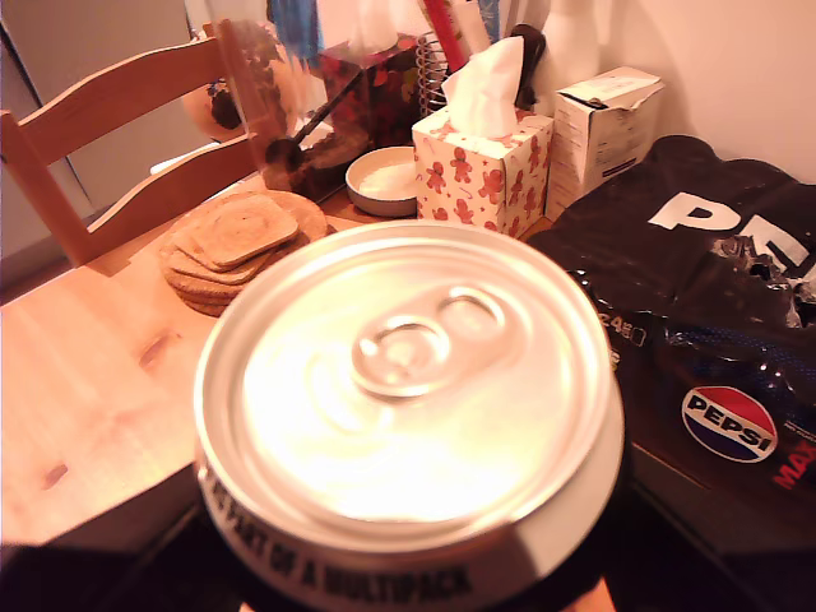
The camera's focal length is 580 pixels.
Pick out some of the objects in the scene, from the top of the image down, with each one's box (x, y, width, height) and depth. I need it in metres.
white bottle: [532, 0, 67, 116]; 0.585 m
clear plastic container: [205, 0, 214, 201]; 0.715 m
tissue box: [319, 34, 100, 114]; 0.769 m
wooden chair: [0, 37, 256, 228]; 0.691 m
tissue box: [546, 68, 118, 153]; 0.559 m
black spoon: [265, 70, 98, 101]; 0.727 m
tissue box: [413, 108, 140, 129]; 0.571 m
black Pepsi multipack: [529, 136, 287, 398]; 0.423 m
small white bowl: [346, 147, 71, 71]; 0.688 m
round cork coaster: [181, 297, 46, 20]; 0.598 m

